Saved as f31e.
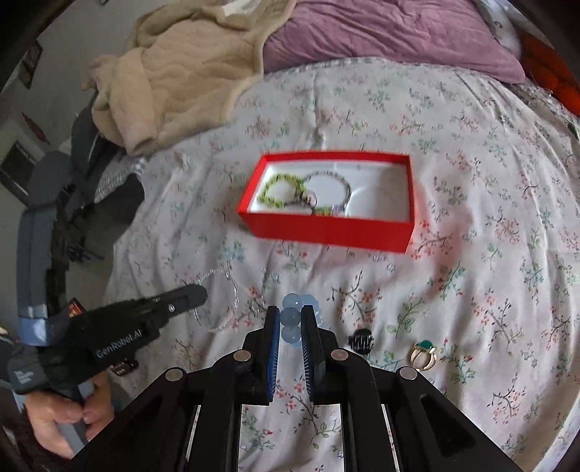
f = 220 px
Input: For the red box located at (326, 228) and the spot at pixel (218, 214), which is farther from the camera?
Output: The spot at pixel (218, 214).
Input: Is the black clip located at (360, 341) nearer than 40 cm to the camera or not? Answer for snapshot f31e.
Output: Yes.
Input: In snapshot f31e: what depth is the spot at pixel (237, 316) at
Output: 24.1 cm.
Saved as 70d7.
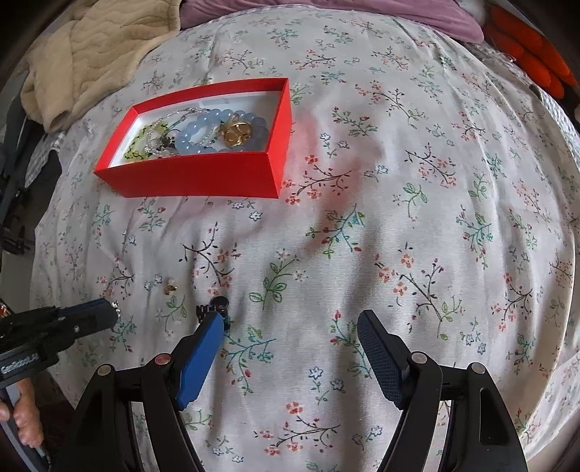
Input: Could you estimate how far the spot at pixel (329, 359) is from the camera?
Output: 14.0 cm.
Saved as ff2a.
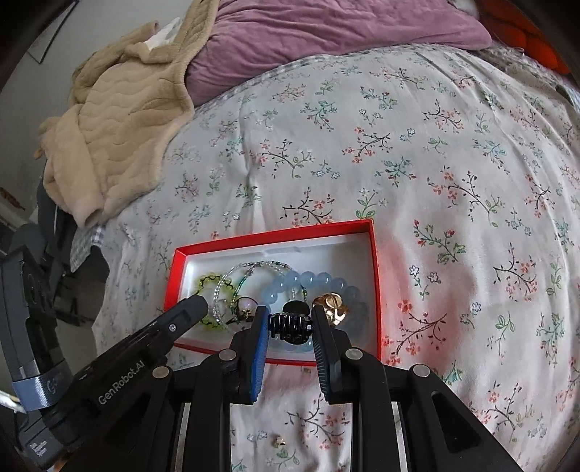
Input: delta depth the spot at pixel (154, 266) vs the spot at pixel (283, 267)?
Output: 12.1 cm.
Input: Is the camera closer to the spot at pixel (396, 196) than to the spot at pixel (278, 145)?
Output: Yes.
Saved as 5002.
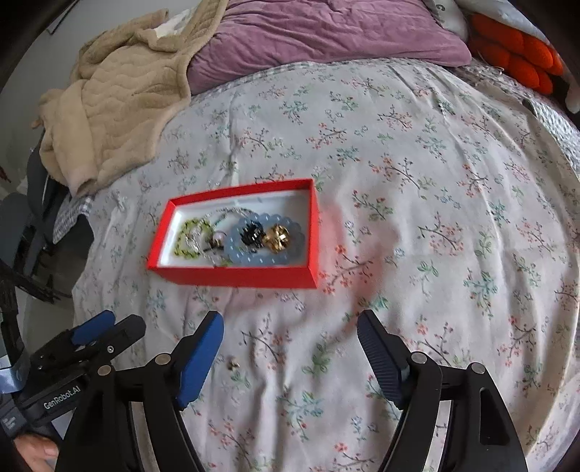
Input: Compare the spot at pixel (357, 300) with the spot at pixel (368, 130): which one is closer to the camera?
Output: The spot at pixel (357, 300).
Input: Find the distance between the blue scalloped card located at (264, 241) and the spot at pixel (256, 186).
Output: 6.0 cm.
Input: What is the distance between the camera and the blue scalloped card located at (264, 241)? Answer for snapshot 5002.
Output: 20.6 cm.
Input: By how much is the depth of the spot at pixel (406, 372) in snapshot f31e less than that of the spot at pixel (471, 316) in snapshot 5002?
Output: 9.4 cm.
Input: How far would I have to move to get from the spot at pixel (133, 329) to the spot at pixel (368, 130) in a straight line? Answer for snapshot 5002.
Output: 36.0 cm.
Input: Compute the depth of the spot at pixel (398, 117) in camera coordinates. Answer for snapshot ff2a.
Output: 20.9 cm.
